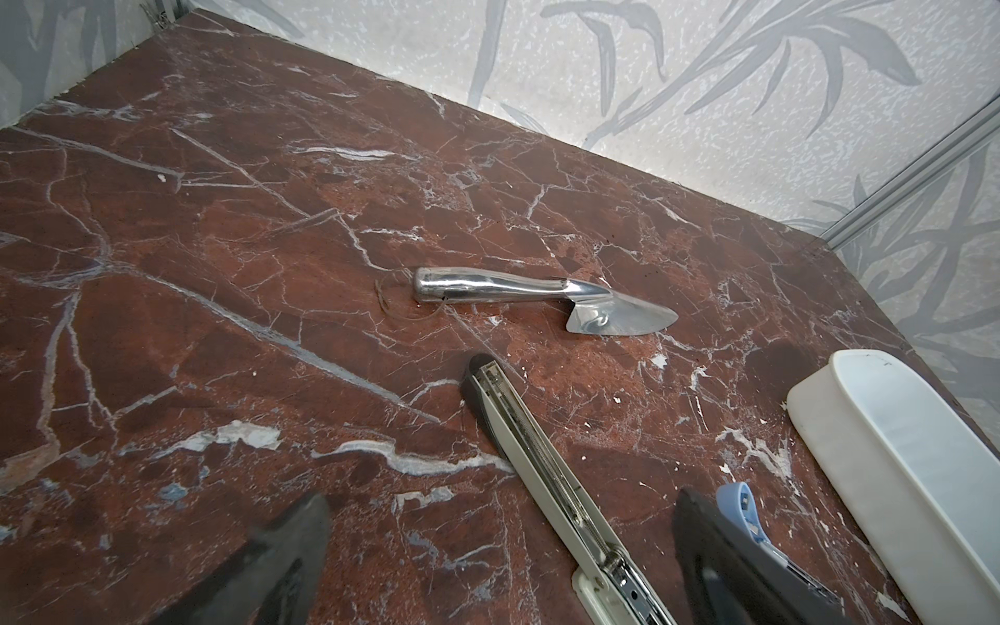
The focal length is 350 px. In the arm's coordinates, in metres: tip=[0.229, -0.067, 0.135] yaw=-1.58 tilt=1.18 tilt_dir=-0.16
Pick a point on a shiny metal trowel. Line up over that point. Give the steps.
Shiny metal trowel: pixel (605, 311)
Going straight down, the gripper lands at: (411, 567)
Gap right in the image ≈ 0.152 m
Gap up in the image ≈ 0.191 m
Image right, in the arm's axes = (cos(yaw), sin(yaw)) = (cos(-1.58), sin(-1.58)) = (-0.009, -1.000)
Image up, in the arm's axes = (-sin(yaw), cos(yaw)) = (1.000, -0.009)
Move = gap right * image right + gap up * image up = 0.152 * (-0.009, -1.000) + 0.191 * (1.000, -0.009) = (0.190, -0.154) m
Goal = tip + move = (0.229, -0.067) + (0.190, -0.154) = (0.419, -0.221) m
Length of the move = sqrt(0.190^2 + (-0.154)^2) = 0.245 m
Already lined up (within 0.02 m)? 0.245 >= 0.02, so no
